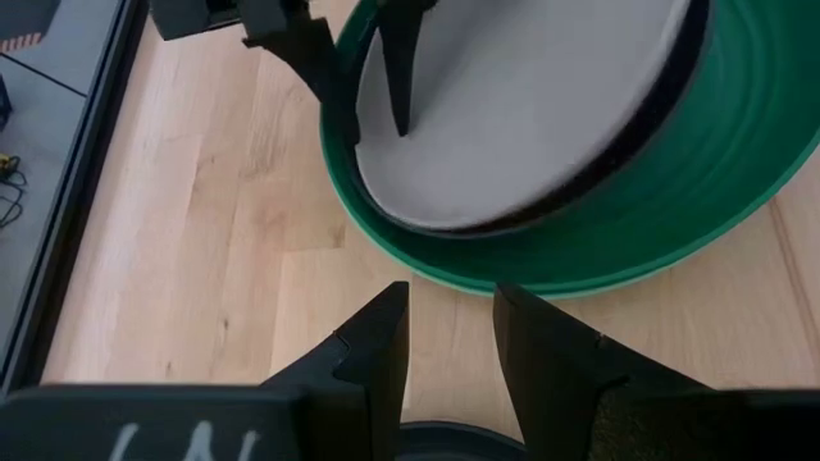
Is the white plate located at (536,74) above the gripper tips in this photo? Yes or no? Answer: Yes.
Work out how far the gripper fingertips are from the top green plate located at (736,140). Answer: Straight-line range from the fingertips to the top green plate located at (736,140): 6.6 inches.
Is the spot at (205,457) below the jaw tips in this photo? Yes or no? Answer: Yes.
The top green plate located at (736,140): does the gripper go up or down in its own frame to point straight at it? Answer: For pointing at the top green plate located at (736,140), the required vertical shift in the gripper's own frame is up.
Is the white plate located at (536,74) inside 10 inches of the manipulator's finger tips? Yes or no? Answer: Yes
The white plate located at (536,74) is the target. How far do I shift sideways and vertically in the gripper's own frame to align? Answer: In the gripper's own frame, pointing the fingers straight at the white plate located at (536,74) calls for a shift of 2.0 inches to the right and 2.4 inches up.
